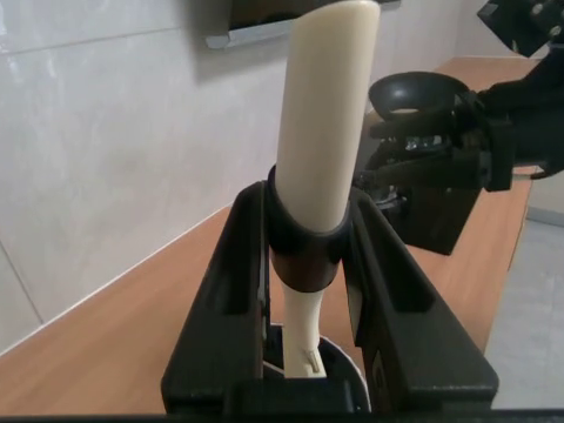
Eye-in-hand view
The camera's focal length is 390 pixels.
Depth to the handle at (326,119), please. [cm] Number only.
8.4

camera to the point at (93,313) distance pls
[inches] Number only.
25.2

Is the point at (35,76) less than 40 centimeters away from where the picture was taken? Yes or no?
No

